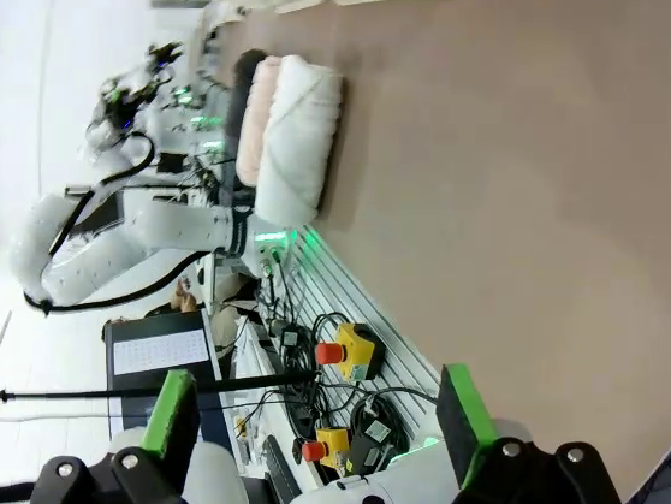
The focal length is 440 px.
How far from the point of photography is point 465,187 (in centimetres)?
33.8

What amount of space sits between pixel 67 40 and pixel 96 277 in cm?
429.2

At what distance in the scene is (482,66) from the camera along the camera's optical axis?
1.032 feet

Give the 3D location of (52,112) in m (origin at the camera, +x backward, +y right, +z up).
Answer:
(-3.910, -3.079, 1.558)

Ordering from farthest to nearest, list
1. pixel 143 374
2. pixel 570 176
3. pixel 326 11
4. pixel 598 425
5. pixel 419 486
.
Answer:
pixel 143 374 > pixel 326 11 > pixel 419 486 > pixel 570 176 > pixel 598 425

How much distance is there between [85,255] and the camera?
2.915 feet

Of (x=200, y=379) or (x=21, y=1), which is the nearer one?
(x=200, y=379)

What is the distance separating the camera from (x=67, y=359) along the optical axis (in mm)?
3076

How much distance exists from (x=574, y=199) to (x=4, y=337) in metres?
4.105

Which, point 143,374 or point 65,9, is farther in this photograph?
point 65,9

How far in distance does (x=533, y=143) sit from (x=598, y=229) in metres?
0.078

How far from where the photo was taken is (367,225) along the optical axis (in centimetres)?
48.4

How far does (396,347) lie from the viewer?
671 millimetres

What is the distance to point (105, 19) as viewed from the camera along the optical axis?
376.8 cm

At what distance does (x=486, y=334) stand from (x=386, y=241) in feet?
0.533

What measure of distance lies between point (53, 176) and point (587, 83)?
17.250 feet

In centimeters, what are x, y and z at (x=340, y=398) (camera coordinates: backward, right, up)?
(-85.4, 1.2, -29.7)

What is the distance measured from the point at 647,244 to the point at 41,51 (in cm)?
519.5

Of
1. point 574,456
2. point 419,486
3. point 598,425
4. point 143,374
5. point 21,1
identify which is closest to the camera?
point 574,456

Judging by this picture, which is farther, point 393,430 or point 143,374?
point 143,374

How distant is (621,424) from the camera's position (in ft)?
0.670

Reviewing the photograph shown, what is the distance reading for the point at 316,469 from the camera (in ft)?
2.933

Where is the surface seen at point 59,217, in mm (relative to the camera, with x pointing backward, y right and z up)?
(-953, -697, 94)
